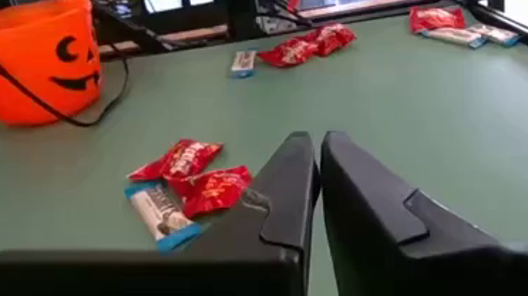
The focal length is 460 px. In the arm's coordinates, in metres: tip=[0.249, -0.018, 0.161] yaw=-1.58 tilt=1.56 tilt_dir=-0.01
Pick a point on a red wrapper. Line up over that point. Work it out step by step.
Red wrapper: at (211, 191)
Going straight down, the gripper lands: below the image
Offset right in the image ≈ -0.090 m
Offset up in the image ≈ 0.229 m
Image right, in the arm's axes = (cos(yaw), sin(yaw)) = (cos(-1.58), sin(-1.58)) = (-0.009, -1.000)
Image up, in the arm's axes = (-sin(yaw), cos(yaw)) = (1.000, -0.009)
Move = offset right · image right + offset up · image up = -0.090 · (-0.009, -1.000) + 0.229 · (1.000, -0.009) = (0.230, 0.088) m
New position = tip + move = (0.249, -0.018) + (0.230, 0.088) = (0.479, 0.070) m
Length of the move = √(0.230² + 0.088²) = 0.246 m
Lined up before moving (within 0.02 m)? 0.246 ≥ 0.02, so no
